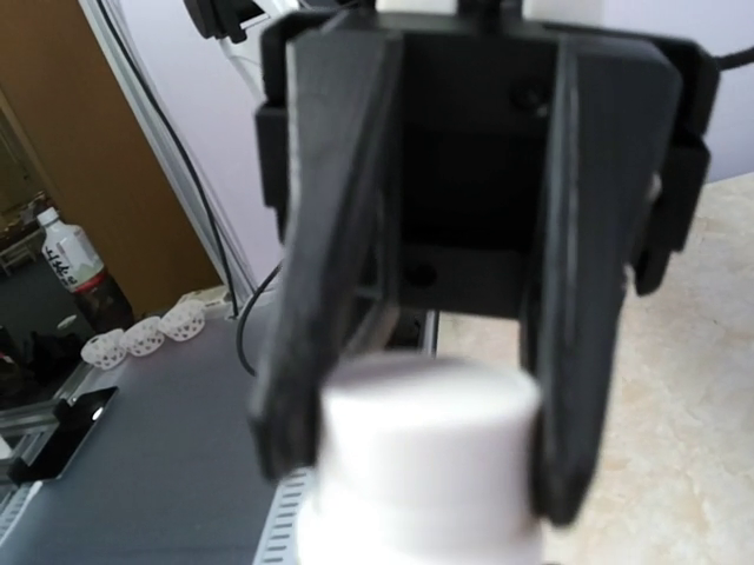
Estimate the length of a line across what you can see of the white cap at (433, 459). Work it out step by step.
Physical span ≈ 2.5 cm
Edges: (318, 459), (529, 459)
Span in the image = 529 - 318 = 211 px
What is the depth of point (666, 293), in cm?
52.6
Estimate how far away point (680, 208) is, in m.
0.12
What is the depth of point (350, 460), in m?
0.07
